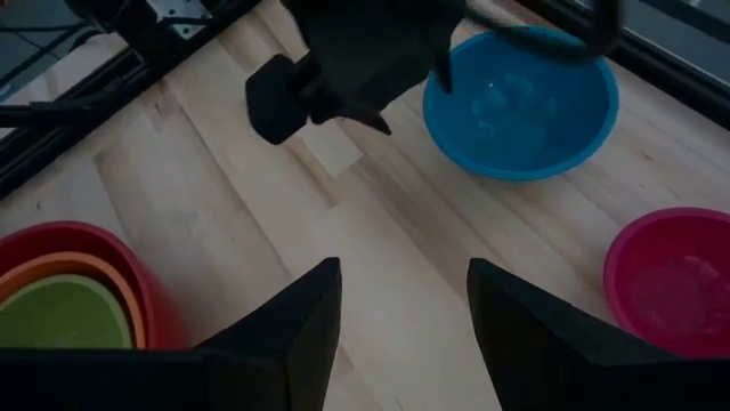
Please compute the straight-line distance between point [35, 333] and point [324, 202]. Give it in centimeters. They're about 28.9 cm apart.
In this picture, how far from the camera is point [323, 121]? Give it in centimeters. Estimated at 26.3 cm.
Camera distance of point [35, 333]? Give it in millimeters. Depth: 334 mm.
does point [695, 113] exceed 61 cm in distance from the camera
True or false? false
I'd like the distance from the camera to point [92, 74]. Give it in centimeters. I'd say 52.6 cm.
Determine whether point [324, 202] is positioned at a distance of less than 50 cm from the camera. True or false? true
